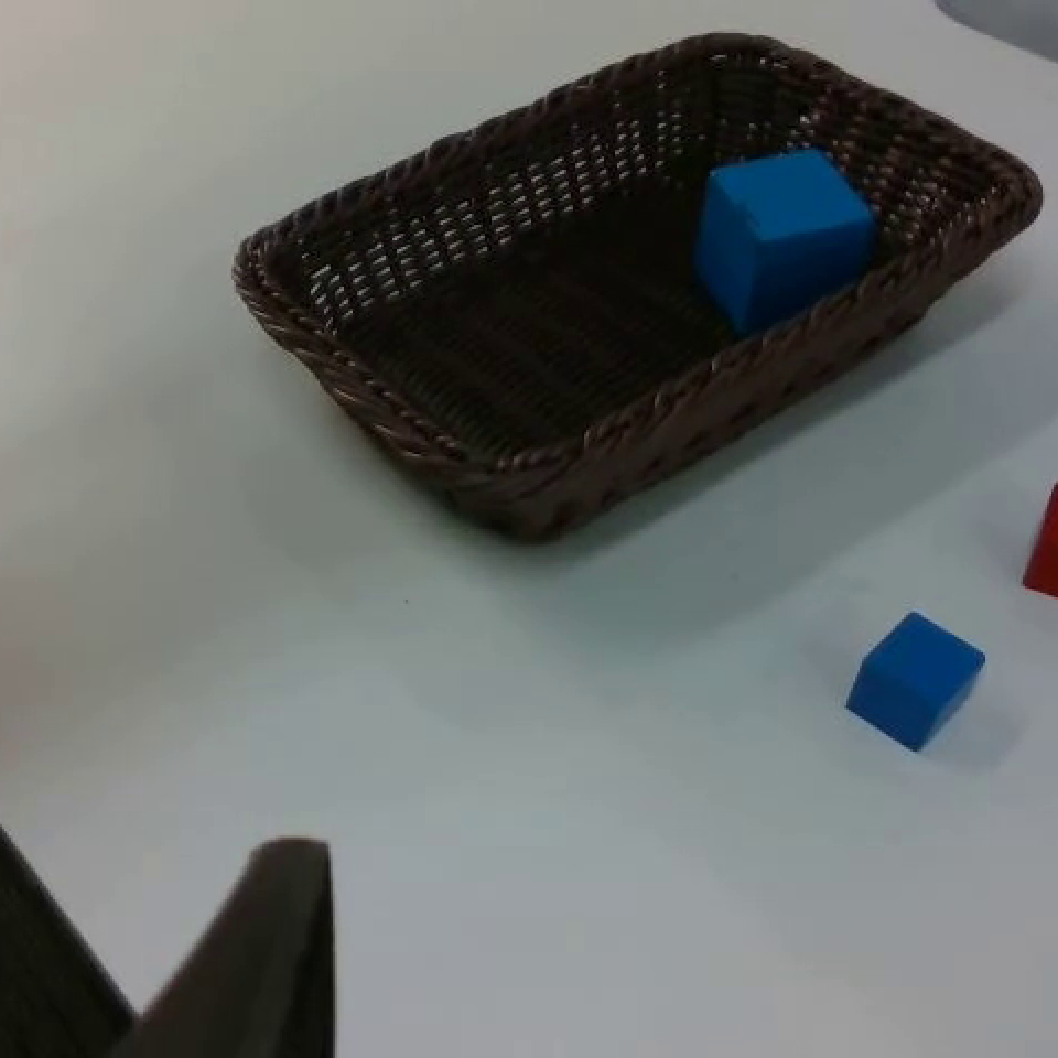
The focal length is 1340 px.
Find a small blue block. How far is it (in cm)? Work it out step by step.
Location: (915, 677)
Edges: (882, 730), (946, 630)
Span in pixels = sqrt((946 - 882)^2 + (730 - 630)^2) = 119 px
True span: about 3.9 cm
Depth = focal length * true span / span in pixels = 1340 * 3.9 / 119 = 43.9 cm
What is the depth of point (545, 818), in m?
0.436
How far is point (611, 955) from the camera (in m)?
0.404
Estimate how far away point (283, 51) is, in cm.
77.6
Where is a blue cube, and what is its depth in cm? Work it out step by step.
Location: (783, 230)
Edges: (697, 271), (857, 191)
Span in pixels = sqrt((857 - 697)^2 + (271 - 191)^2) = 179 px
True span: about 7.1 cm
Depth = focal length * true span / span in pixels = 1340 * 7.1 / 179 = 53.2 cm
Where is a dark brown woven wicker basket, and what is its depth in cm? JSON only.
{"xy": [494, 303], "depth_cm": 59.7}
